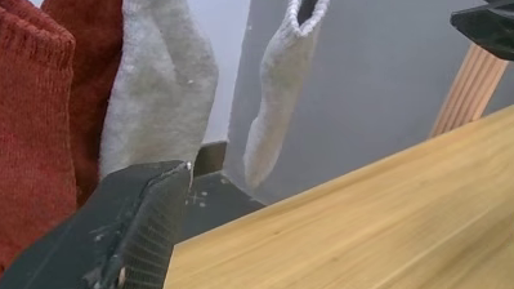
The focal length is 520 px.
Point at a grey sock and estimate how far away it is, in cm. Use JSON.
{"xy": [287, 58], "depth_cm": 28.3}
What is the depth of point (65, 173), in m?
0.23
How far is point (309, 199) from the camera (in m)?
0.41
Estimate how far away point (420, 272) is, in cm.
37.2
